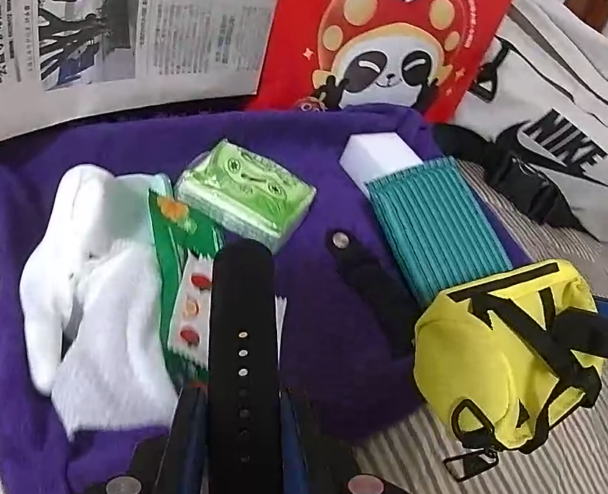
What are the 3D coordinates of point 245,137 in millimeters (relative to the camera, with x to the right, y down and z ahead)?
(-41, -80, 317)

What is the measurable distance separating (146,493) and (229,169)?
8.86 inches

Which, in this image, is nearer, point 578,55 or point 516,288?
point 516,288

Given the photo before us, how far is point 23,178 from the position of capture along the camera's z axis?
226 mm

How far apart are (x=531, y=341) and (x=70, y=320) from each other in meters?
0.202

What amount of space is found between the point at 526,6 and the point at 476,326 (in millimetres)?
358

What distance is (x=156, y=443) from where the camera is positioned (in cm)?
8.9

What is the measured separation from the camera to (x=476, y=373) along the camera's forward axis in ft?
0.534

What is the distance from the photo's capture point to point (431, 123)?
0.431m

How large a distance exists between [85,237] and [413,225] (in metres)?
0.191

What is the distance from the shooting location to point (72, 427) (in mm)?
141

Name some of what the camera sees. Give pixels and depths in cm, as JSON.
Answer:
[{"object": "pouch", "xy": [499, 356], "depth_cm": 15.8}, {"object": "green tissue pack", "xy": [244, 190], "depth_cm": 26.6}, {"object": "green snack packet", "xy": [170, 250], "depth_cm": 22.4}, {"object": "black watch strap", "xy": [244, 334], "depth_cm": 12.9}]

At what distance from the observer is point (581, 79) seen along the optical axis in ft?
1.278

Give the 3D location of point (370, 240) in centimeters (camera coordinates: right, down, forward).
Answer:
(4.6, -0.5, 31.1)

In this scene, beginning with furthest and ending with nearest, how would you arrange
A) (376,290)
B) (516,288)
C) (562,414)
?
(376,290) > (516,288) > (562,414)

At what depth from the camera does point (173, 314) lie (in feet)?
0.654

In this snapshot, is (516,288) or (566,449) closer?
(516,288)

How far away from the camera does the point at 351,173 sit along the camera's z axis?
0.352 metres
